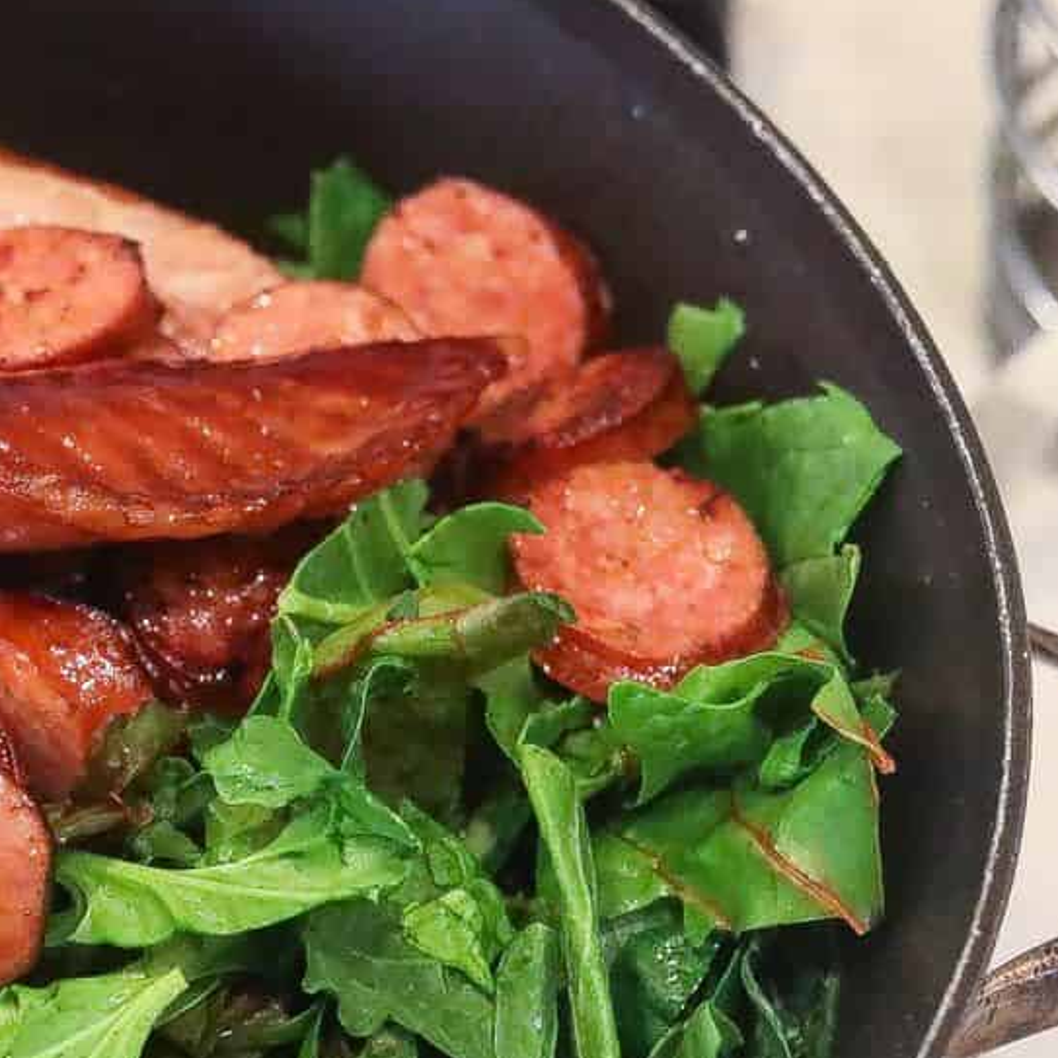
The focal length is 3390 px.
Q1. How far away does the collard green leaf @ (756, 850) sit from the point where this was shot?
A1. 41.6 cm

Q2. In the actual world, the leafy green @ (795, 466) is how far from the collard green leaf @ (756, 850)?
A2. 6.3 cm

